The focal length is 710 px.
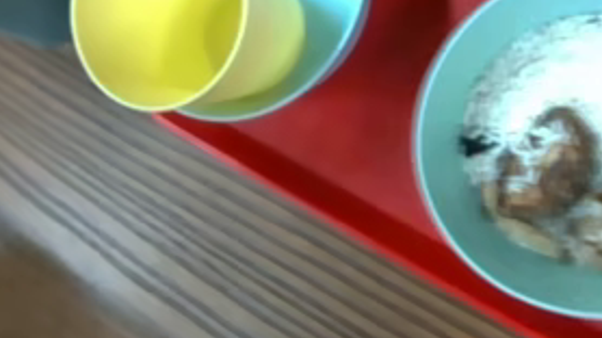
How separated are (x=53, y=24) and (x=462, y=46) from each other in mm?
211

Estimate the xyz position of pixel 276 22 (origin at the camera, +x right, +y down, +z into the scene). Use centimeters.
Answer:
(-1.0, -5.3, 25.8)

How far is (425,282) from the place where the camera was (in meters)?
0.310

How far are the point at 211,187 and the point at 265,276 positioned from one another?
52 mm

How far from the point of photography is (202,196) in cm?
34.9

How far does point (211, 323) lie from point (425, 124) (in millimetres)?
154

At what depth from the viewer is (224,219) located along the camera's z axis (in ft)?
1.131

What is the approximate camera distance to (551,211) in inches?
10.72

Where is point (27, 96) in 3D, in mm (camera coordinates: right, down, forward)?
(-157, -41, 389)

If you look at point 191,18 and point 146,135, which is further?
point 146,135

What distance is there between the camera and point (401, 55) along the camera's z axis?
312 mm

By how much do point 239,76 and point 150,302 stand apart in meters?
0.161

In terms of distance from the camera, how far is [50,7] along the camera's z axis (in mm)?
351

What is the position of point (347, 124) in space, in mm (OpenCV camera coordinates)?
(20, -20, 320)

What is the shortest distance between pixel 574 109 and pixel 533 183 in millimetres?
32

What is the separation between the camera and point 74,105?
377mm

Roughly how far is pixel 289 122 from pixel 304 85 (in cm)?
5.4

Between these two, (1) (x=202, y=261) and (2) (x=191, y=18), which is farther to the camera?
(1) (x=202, y=261)

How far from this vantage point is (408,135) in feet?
1.019

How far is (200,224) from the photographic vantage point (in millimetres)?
350
